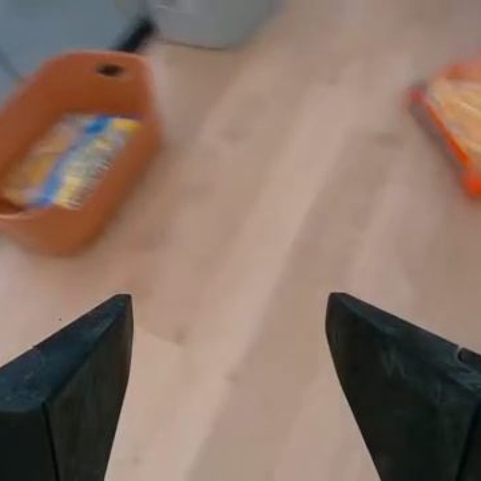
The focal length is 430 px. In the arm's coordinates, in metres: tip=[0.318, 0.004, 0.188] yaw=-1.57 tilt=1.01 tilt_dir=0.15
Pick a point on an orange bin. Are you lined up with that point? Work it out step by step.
Orange bin: at (51, 169)
Going straight down, the gripper lands at: (283, 463)
Gap right in the picture ≈ -0.192 m
Gap up in the picture ≈ 0.266 m
Picture right, in the arm's axes = (cos(yaw), sin(yaw)) = (cos(-1.57), sin(-1.57)) = (0.001, -1.000)
Picture up, in the arm's axes = (-sin(yaw), cos(yaw)) = (1.000, 0.001)
Move = gap right × picture right + gap up × picture up = -0.192 × (0.001, -1.000) + 0.266 × (1.000, 0.001) = (0.266, 0.192) m
New position = tip + move = (0.318, 0.004) + (0.266, 0.192) = (0.584, 0.196) m
Distance to move = √(0.266² + 0.192²) = 0.328 m
Lined up (within 0.02 m)? 0.328 ≥ 0.02, so no
